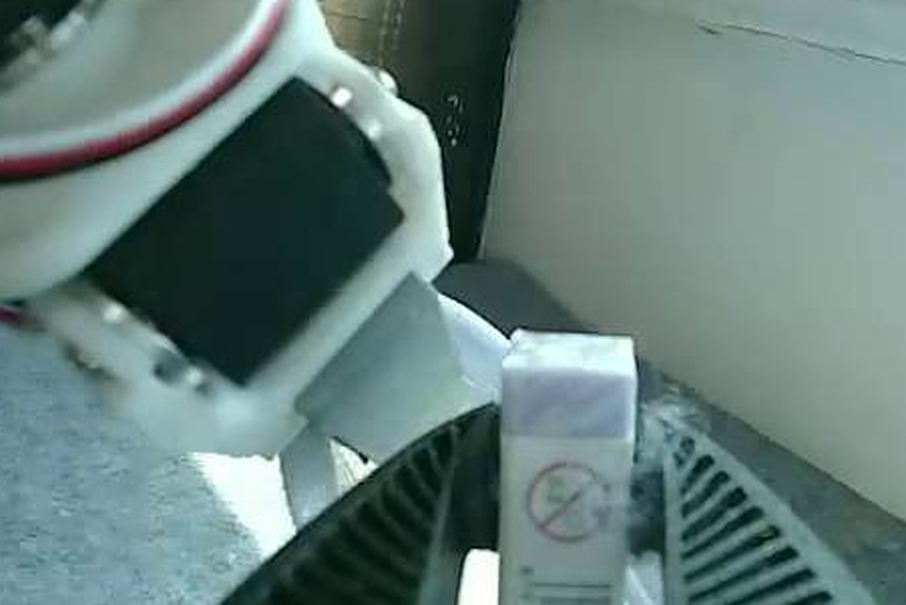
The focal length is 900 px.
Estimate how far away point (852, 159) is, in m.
0.50
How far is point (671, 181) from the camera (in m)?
0.61
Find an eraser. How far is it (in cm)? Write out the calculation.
Position in the image: (569, 583)
Endpoints: (498, 536), (625, 538)
Size in pixels = sqrt((625 - 498)^2 + (538 - 536)^2) = 127 px
Real size ≈ 1.6 cm
Distance = focal length * real size / size in pixels = 900 * 1.6 / 127 = 11.3 cm
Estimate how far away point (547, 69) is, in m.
0.70
